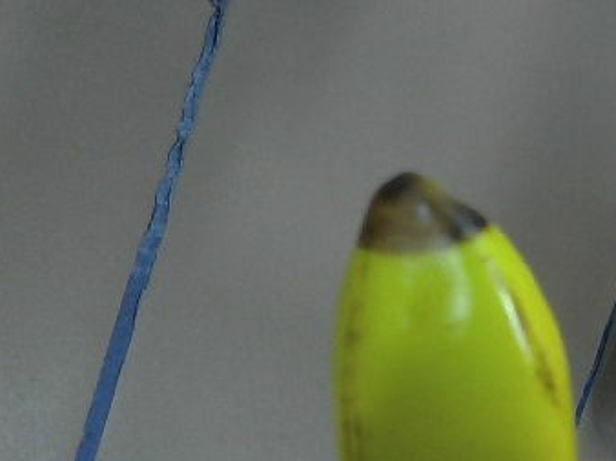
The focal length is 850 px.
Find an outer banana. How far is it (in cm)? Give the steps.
Position in the image: (458, 440)
Endpoints: (336, 370), (566, 360)
Apparent size = sqrt((566 - 336)^2 + (370 - 360)^2) = 230 px
Physical size ≈ 3.6 cm
Distance from the camera = focal length * physical size / apparent size = 850 * 3.6 / 230 = 13.3 cm
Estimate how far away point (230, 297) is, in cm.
40.8
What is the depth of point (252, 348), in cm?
42.4
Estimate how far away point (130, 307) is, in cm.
37.4
